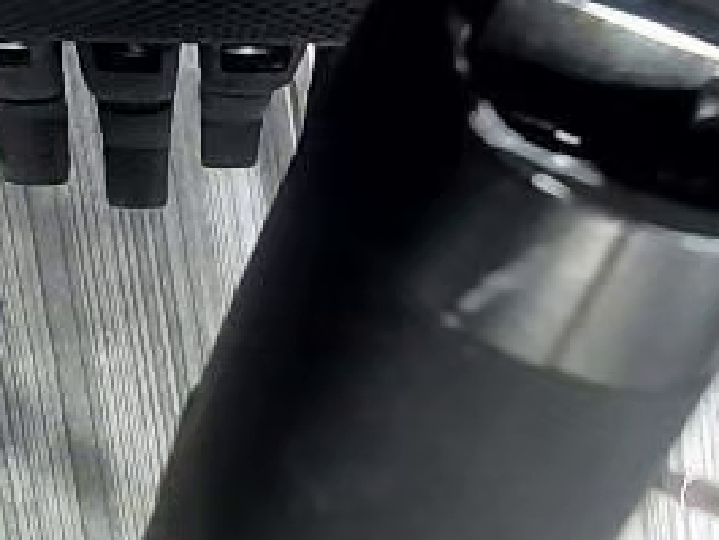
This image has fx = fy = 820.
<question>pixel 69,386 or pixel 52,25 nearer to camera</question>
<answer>Closer: pixel 52,25</answer>
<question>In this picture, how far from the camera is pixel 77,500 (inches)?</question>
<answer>Pixel 77,500 sits about 26.2 in away.</answer>
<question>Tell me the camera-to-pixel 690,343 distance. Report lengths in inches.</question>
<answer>That's 2.4 in.</answer>
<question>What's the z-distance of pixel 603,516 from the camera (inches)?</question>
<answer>Approximately 2.7 in.</answer>
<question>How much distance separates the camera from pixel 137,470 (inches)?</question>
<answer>Roughly 27.2 in.</answer>
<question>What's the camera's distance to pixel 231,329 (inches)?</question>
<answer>2.8 in from the camera.</answer>
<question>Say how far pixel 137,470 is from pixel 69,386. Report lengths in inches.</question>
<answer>Looks like 3.8 in.</answer>
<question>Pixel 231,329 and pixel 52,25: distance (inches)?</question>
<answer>I'd say 1.7 in.</answer>
